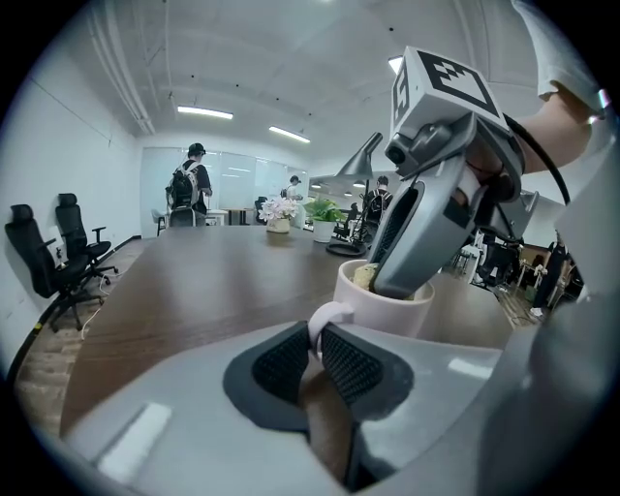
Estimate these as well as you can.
For this image, determine the depth of pixel (253, 197). Round it. Tell me briefly. -> Depth: 393 centimeters.
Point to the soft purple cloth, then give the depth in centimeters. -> I don't see a soft purple cloth.
From where this photo was taken, how far away is pixel (403, 261)? Round it. Tell me briefly. -> I'd say 7 centimeters.
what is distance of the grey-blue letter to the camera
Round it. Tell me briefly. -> I don't see any grey-blue letter in this image.
Do you have the cup in sight? (Y/N) -> Y
